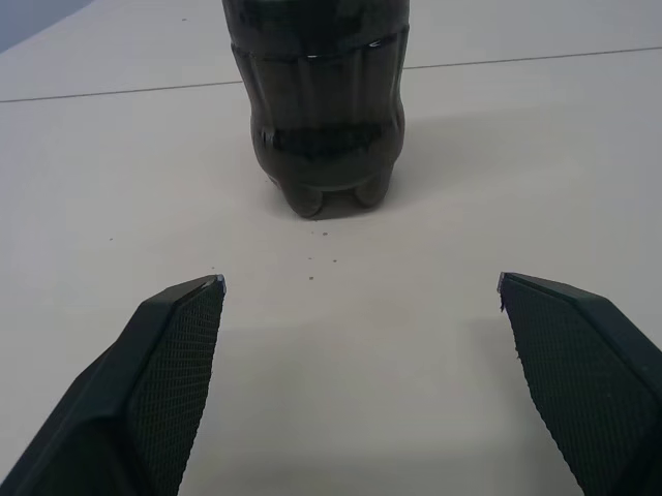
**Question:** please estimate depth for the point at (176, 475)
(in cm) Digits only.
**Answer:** 7.0

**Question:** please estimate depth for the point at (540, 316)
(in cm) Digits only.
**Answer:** 8.4

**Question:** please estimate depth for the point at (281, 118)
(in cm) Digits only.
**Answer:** 14.0

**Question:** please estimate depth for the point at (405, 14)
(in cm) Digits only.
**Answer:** 12.7

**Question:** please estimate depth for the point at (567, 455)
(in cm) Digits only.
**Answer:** 7.3

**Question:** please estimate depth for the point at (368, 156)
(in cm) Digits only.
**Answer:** 15.1

